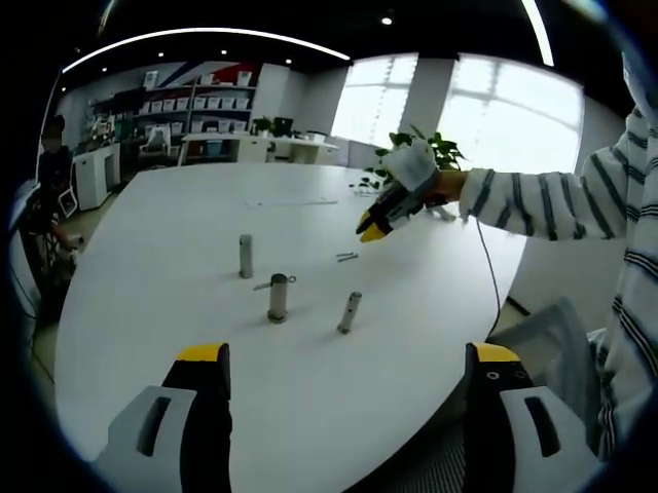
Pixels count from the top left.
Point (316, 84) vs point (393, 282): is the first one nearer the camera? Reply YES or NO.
NO

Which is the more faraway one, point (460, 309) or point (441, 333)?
point (460, 309)

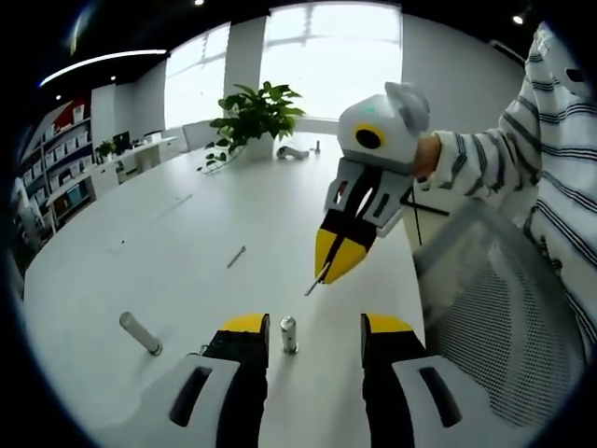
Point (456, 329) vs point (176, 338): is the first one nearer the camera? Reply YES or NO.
NO

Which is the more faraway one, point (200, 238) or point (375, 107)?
point (200, 238)

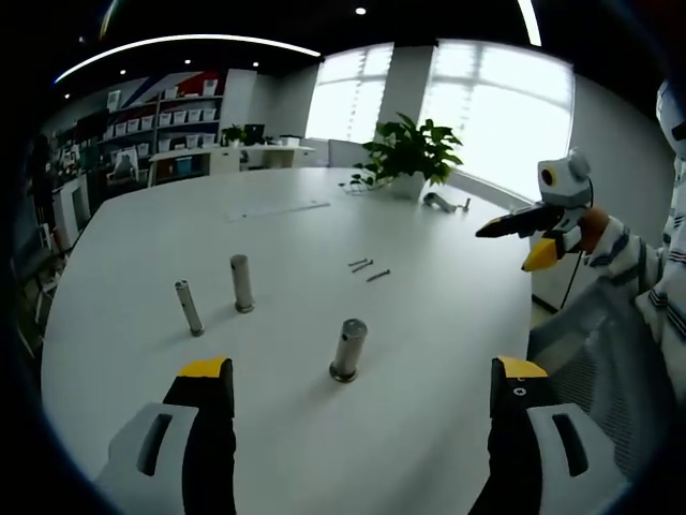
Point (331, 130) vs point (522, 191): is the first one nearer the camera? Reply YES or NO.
NO

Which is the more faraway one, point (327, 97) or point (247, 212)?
point (327, 97)

